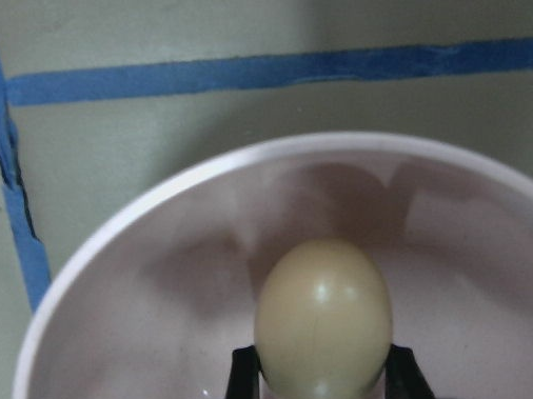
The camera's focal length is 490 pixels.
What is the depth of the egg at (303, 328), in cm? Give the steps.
Actual size ≈ 4.0 cm
Endpoints: (254, 328), (391, 328)
Size in the image = 391 - 254 = 137 px
Depth = focal length * actual size / size in the image = 490 * 4.0 / 137 = 14.3 cm
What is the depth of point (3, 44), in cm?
15.0
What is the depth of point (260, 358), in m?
0.144
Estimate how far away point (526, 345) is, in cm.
14.8
